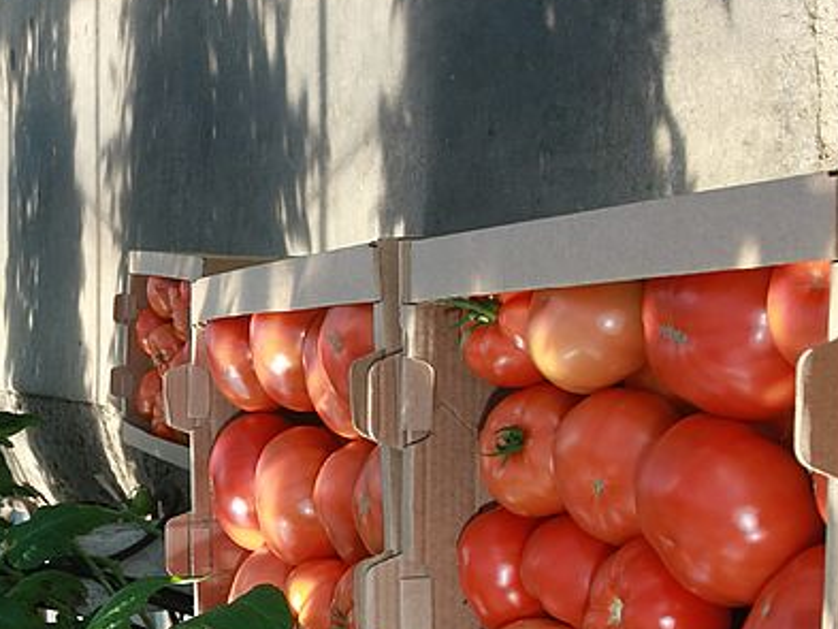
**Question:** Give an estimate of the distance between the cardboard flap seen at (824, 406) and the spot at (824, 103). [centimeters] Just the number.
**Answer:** 67.1

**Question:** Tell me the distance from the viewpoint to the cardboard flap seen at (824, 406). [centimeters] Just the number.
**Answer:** 109.4

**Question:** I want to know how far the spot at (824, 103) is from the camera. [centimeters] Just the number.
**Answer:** 170.8

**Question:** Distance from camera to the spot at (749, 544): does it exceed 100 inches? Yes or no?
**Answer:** No

